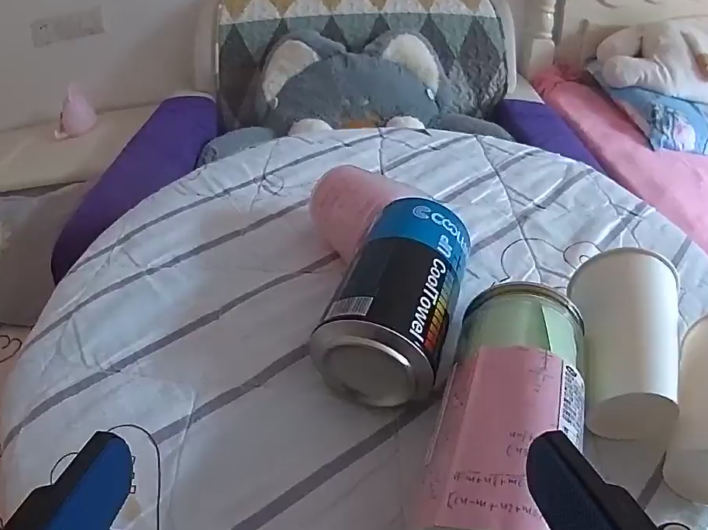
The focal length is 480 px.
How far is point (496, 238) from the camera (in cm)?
35.5
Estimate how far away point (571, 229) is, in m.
0.362
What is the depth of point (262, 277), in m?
0.328
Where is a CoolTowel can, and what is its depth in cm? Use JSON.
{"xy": [377, 342], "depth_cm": 21.7}
